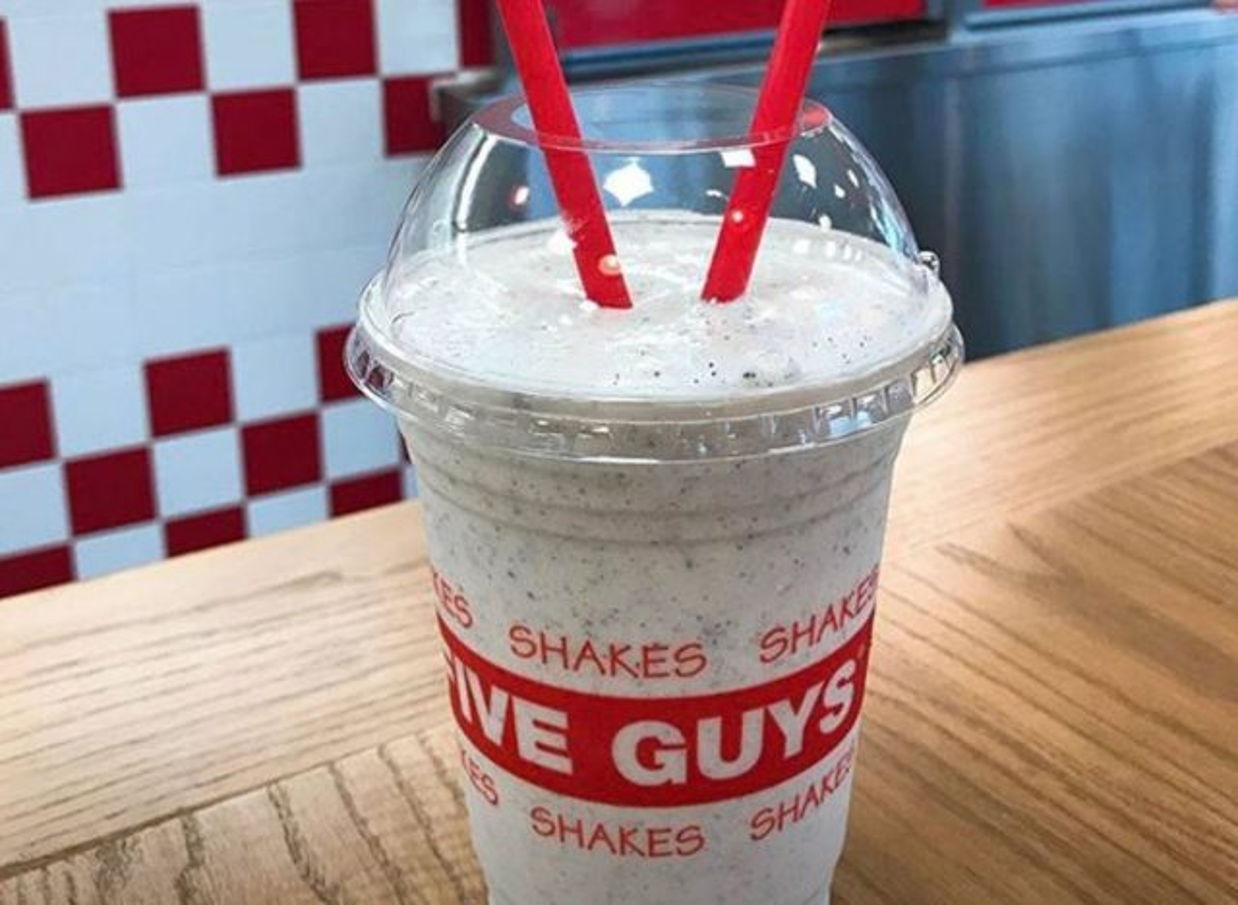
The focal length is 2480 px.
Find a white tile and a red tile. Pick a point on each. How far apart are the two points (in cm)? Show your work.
White tile: pixel (60, 58), depth: about 262.3 cm
Red tile: pixel (70, 151), depth: about 266.6 cm
Offset across the image: about 9.3 cm
Depth offset = 266.6 - 262.3 = 4.3 cm
Straight-line distance = sqrt(offset across the image^2 + depth offset^2) = sqrt(9.3^2 + 4.3^2) = 10.2 cm
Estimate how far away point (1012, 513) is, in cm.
169.8
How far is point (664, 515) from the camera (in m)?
1.103
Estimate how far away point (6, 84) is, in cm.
260.0
